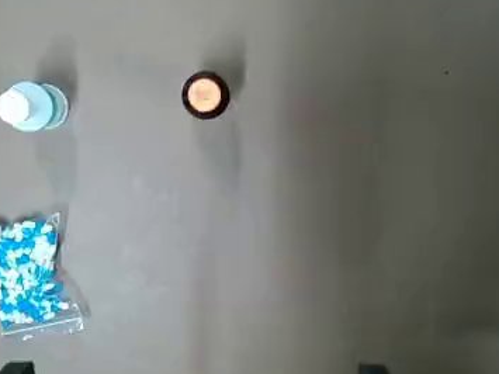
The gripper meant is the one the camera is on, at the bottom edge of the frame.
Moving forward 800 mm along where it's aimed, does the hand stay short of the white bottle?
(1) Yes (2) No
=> 2
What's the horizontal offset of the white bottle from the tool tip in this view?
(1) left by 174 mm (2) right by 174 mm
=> 1
